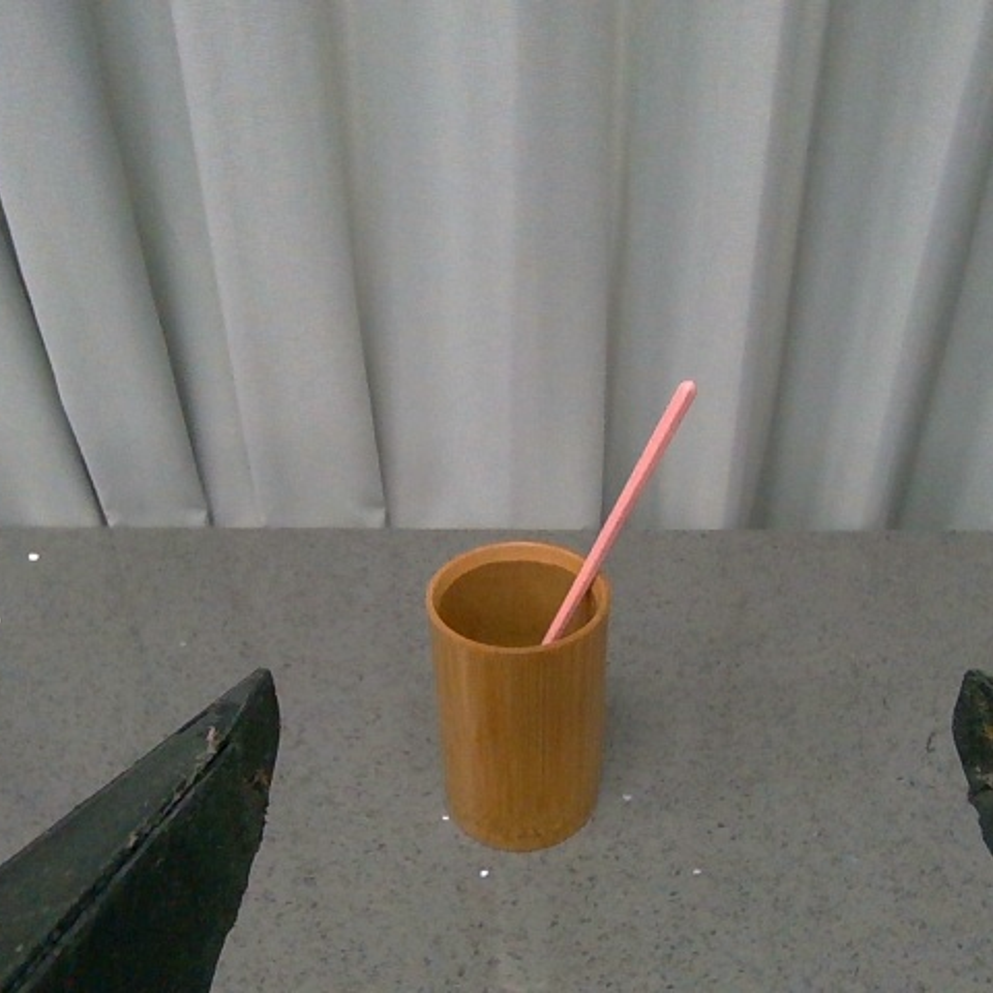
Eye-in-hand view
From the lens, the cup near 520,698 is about 14in away.
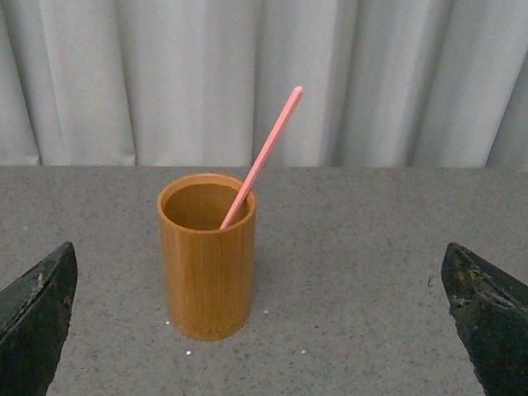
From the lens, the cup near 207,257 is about 14in away.
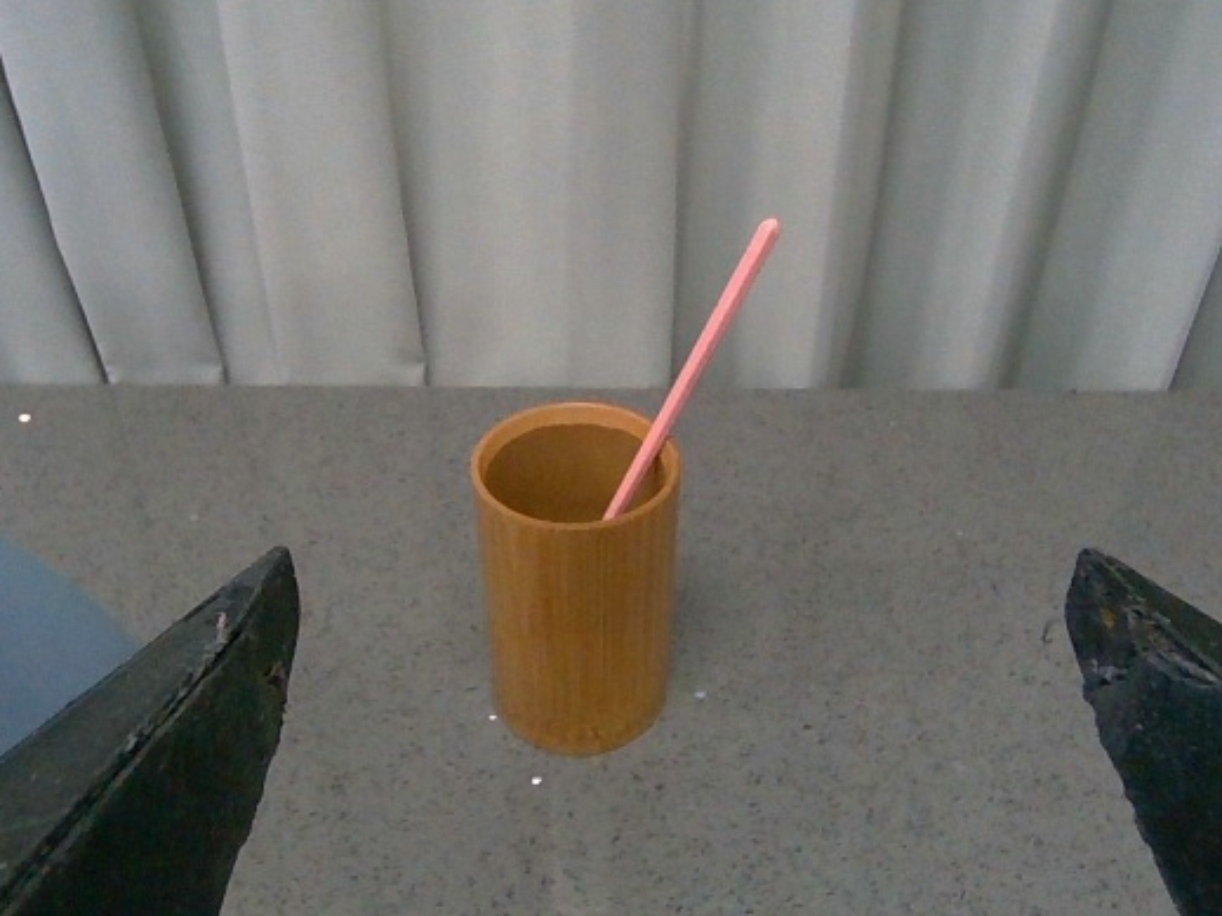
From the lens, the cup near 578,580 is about 14in away.
